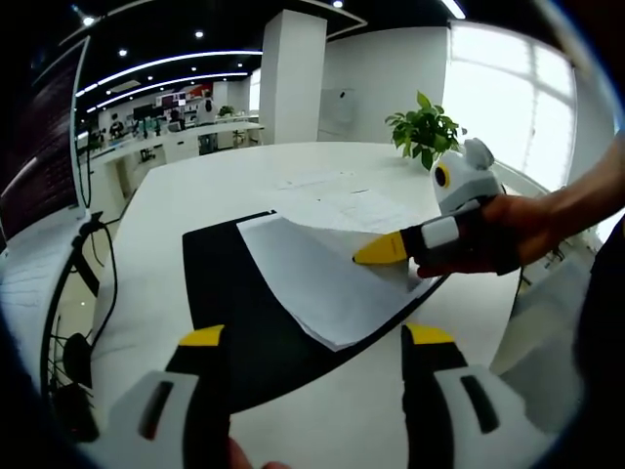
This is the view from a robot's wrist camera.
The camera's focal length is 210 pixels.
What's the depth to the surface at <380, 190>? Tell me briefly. Depth: 57.7 centimeters.
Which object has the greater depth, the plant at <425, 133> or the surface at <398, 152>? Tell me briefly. the surface at <398, 152>
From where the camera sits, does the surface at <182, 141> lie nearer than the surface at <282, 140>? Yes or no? yes
